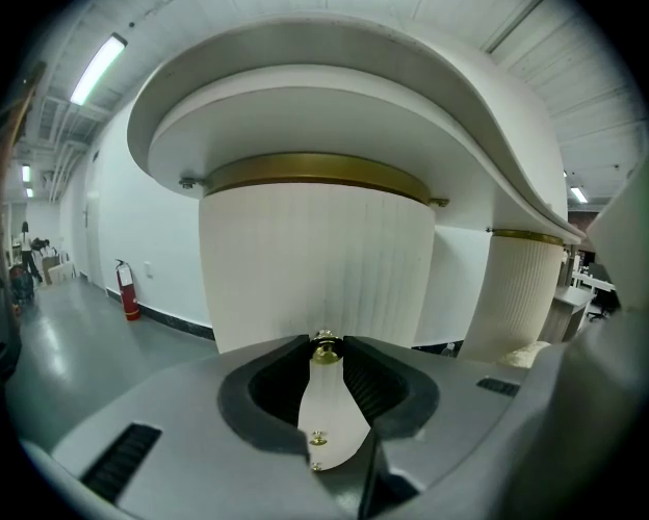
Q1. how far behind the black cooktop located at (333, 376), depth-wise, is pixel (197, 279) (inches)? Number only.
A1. No black cooktop visible.

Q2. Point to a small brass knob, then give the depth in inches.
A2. (323, 351), 3.7 inches

